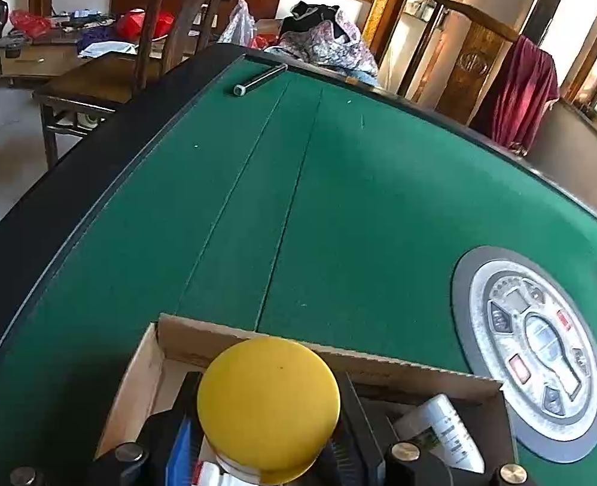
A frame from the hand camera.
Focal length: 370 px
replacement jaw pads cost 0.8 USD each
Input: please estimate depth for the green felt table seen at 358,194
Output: 344 millimetres
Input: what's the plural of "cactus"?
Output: cacti or cactuses
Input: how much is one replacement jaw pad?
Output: 0.8 USD
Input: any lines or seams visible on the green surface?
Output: Yes, two thin dark lines run along it toward the far edge.
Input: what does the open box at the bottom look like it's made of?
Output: cardboard
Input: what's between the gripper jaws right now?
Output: something with a round yellow top
